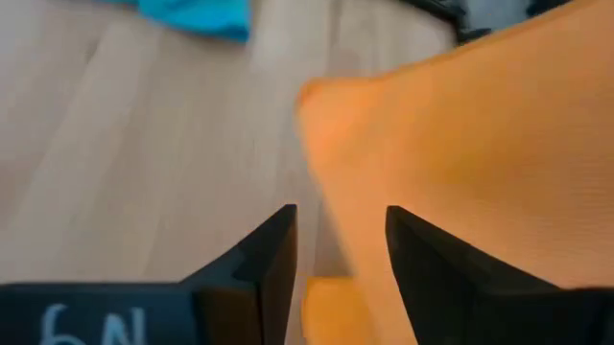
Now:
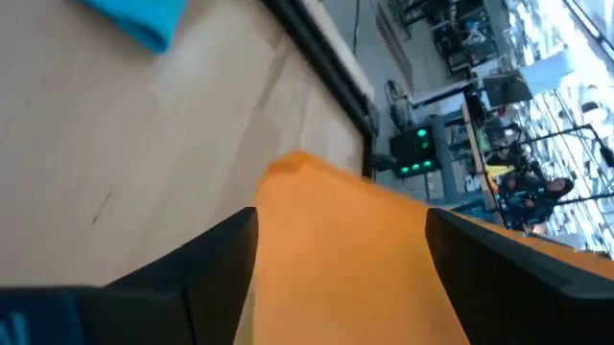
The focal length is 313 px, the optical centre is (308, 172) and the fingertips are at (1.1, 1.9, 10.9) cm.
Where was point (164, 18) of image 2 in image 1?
[237, 14]
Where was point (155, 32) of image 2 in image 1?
[236, 28]
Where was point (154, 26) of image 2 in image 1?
[234, 24]
